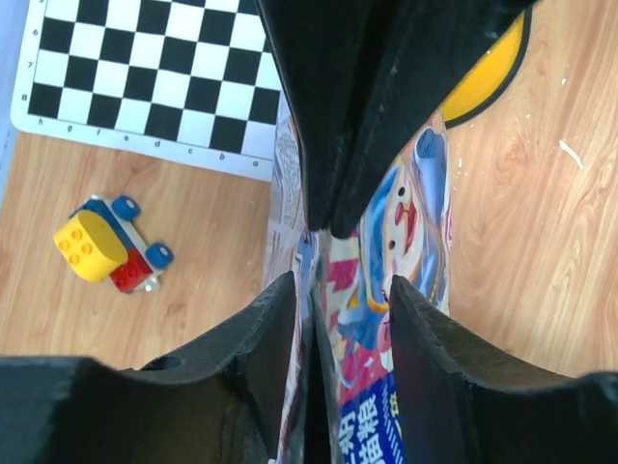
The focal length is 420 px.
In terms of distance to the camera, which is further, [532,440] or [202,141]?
[202,141]

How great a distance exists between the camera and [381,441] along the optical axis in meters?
0.217

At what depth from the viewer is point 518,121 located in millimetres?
397

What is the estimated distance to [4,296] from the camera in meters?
0.517

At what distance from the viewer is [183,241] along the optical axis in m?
0.470

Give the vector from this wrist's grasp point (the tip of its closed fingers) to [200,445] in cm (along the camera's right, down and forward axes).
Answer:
(-2.6, 1.0, -9.2)

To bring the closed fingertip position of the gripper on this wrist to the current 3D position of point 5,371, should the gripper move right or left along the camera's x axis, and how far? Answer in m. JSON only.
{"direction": "left", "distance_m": 0.037}

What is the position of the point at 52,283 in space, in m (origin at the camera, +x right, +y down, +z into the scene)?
(-0.293, 0.060, 0.504)

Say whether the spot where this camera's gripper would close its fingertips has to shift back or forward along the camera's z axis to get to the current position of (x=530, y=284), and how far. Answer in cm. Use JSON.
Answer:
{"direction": "forward", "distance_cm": 24.6}

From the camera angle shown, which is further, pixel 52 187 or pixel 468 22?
pixel 52 187

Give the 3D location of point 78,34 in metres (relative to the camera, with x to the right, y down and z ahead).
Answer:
(-0.258, -0.222, 0.493)

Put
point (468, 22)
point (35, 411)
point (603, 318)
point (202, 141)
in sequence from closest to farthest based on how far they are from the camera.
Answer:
point (35, 411)
point (468, 22)
point (603, 318)
point (202, 141)

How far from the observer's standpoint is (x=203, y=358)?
0.261 ft

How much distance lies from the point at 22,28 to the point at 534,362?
670mm

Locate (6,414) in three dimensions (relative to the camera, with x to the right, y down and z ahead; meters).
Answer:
(-0.023, 0.014, 0.034)

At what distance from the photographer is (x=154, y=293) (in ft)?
1.566

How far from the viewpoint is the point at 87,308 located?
49.5cm

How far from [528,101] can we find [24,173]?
22.05 inches

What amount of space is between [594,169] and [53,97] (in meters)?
0.586

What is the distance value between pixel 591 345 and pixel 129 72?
0.563 metres

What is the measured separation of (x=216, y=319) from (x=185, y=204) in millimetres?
130

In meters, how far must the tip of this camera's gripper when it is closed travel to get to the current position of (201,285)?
0.344

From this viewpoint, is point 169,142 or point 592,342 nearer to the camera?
point 592,342

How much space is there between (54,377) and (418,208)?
21.5 cm

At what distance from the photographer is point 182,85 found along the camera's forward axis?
46.8cm

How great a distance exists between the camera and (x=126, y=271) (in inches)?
16.87

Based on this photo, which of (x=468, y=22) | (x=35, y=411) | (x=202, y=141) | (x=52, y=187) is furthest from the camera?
(x=52, y=187)
